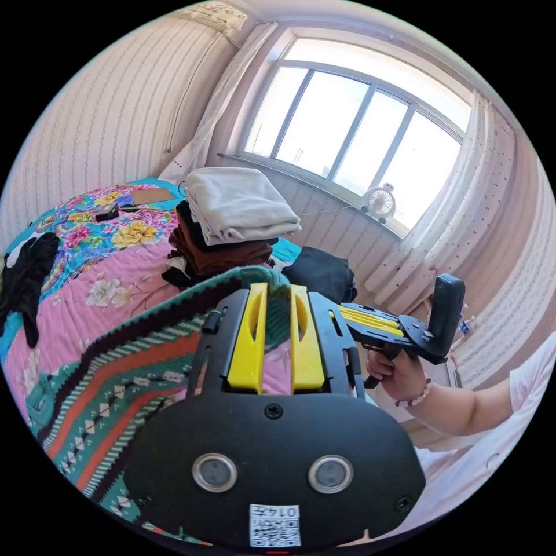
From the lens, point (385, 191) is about 90.0 centimetres away.
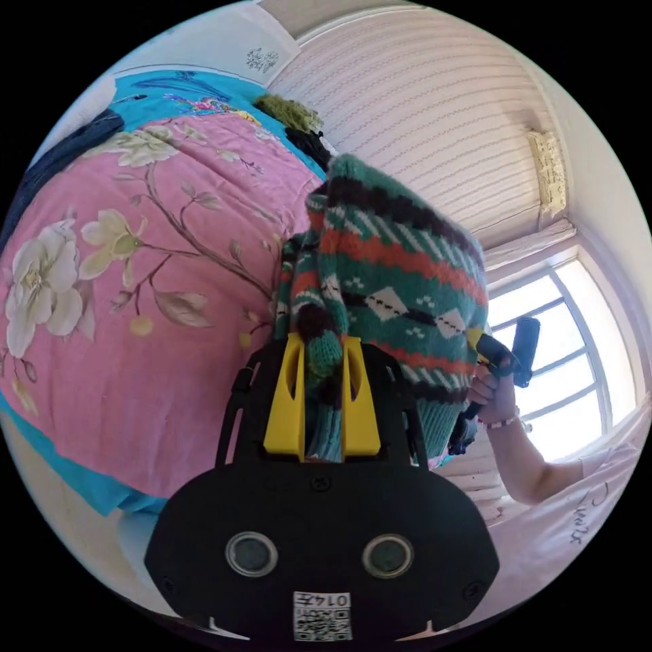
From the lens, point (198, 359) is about 12.7 centimetres away.
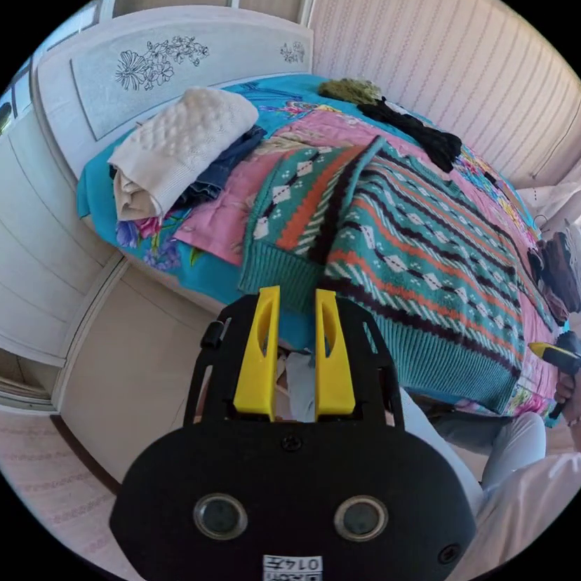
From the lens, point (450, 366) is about 21.7 centimetres away.
